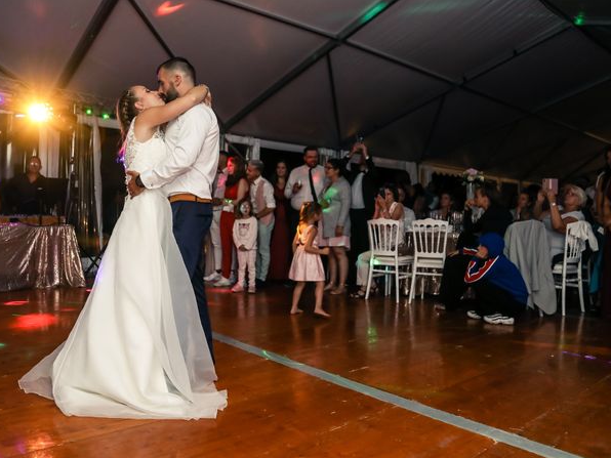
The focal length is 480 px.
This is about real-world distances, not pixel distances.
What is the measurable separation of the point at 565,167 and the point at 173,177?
13.9m

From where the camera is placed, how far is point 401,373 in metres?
2.57

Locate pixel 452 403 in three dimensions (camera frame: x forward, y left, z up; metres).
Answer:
(2.13, -0.65, -0.78)

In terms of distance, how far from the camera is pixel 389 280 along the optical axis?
5788 millimetres

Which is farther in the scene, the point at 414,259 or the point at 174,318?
the point at 414,259

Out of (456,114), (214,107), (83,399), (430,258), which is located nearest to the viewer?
(83,399)

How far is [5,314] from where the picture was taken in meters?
4.09

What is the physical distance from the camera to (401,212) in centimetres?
557

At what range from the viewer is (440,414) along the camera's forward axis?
6.55 ft

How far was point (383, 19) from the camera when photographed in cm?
634

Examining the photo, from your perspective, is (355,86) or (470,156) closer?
(355,86)

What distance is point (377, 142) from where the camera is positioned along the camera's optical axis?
374 inches

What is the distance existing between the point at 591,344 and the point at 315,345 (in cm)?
194

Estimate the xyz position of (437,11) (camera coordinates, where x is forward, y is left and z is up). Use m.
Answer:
(6.39, -1.76, 2.90)

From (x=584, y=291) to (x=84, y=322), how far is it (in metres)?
5.52

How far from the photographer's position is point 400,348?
3132 mm

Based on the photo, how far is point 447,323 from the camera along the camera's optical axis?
4.10 meters

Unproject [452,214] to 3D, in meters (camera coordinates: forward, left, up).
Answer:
(5.75, -1.77, 0.17)

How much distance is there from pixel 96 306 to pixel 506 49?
25.5 ft

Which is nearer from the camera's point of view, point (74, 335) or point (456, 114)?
point (74, 335)

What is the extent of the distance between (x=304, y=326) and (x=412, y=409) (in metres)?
1.80

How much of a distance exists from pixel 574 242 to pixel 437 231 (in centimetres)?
131

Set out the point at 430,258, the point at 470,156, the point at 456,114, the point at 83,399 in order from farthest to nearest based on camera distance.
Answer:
the point at 470,156 → the point at 456,114 → the point at 430,258 → the point at 83,399
